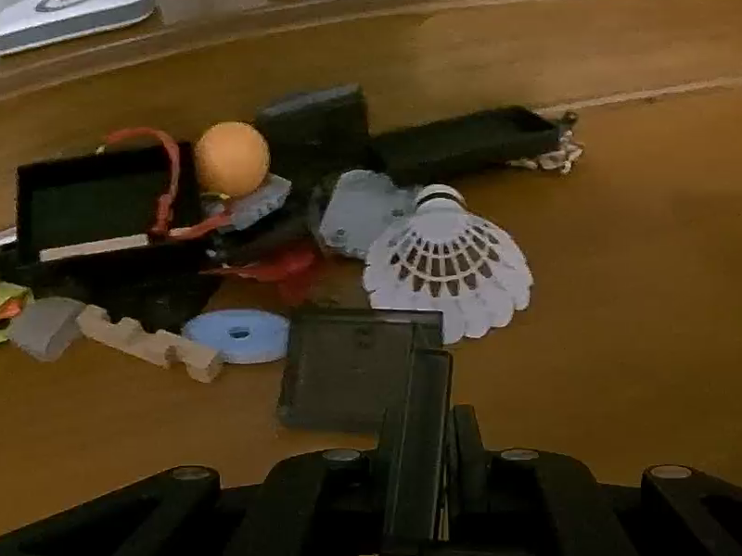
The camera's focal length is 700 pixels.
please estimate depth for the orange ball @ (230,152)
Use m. It's roughly 0.332 meters from the lens.
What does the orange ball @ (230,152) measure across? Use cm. Just about 3.8 centimeters.
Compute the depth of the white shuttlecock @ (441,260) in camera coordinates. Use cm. Roughly 28.9 centimeters.
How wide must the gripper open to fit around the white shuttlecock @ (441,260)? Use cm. Something like 6.3 centimeters.
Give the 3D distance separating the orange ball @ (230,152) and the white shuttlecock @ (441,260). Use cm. Approximately 12.4 centimeters.
